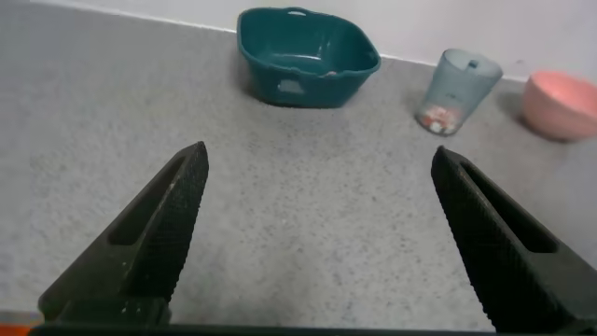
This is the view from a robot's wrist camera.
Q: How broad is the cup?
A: About 7.5 centimeters
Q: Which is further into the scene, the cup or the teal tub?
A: The teal tub
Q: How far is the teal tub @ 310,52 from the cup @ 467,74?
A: About 27.0 centimeters
